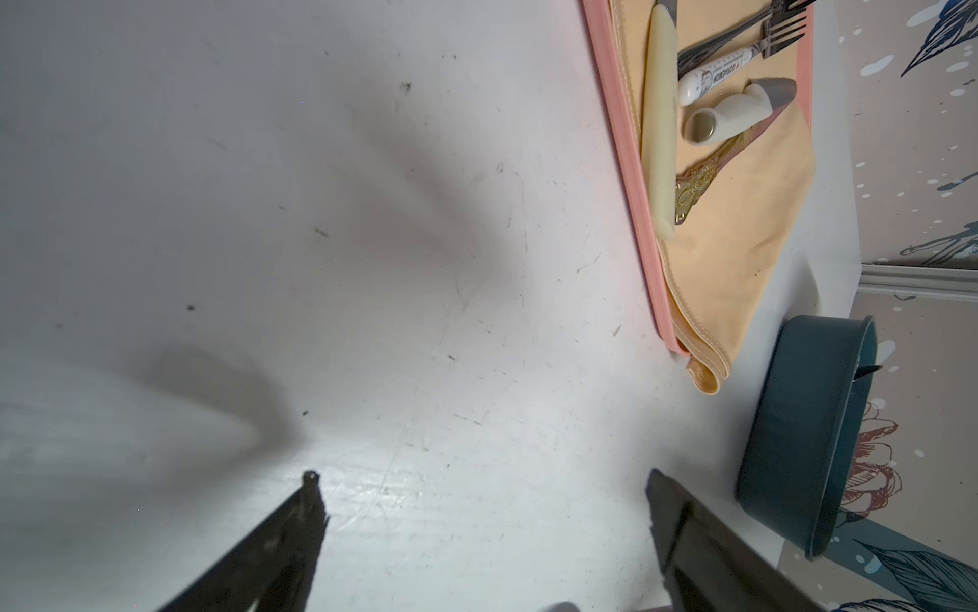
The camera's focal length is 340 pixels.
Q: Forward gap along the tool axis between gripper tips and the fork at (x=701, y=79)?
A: 154 millimeters in the pointing direction.
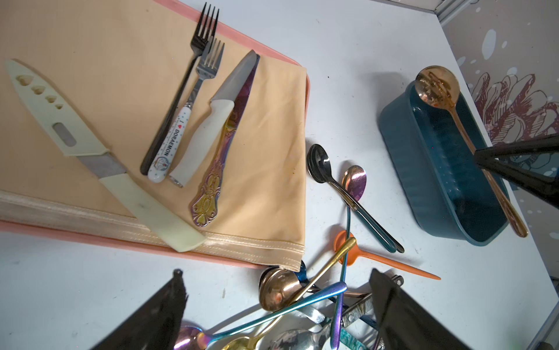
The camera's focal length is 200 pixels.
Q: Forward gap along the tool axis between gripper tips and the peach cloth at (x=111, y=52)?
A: 180 millimeters in the pointing direction.
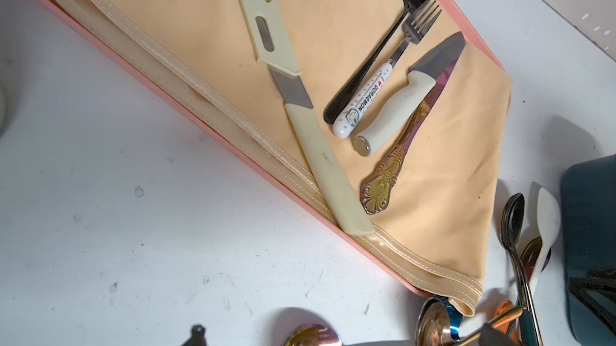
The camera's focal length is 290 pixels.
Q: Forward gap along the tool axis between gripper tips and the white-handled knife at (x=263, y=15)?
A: 169 millimeters in the pointing direction.
